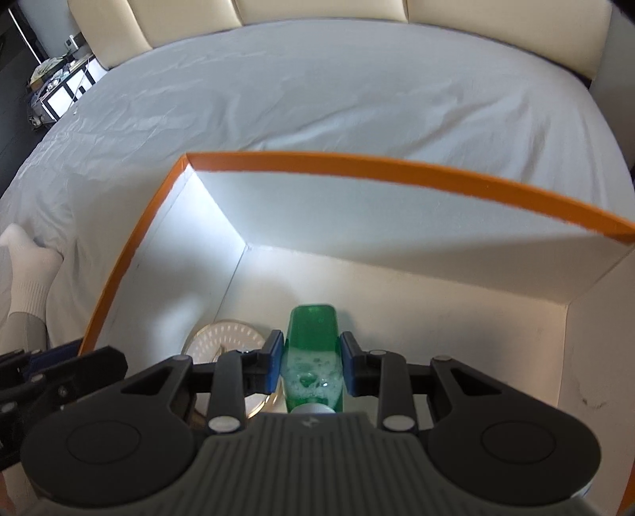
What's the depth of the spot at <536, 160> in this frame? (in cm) 25.3
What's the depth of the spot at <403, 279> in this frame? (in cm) 22.4
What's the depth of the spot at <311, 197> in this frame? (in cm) 17.6
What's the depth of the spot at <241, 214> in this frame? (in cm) 21.8
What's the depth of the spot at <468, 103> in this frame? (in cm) 31.3
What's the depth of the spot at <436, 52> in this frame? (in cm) 39.2
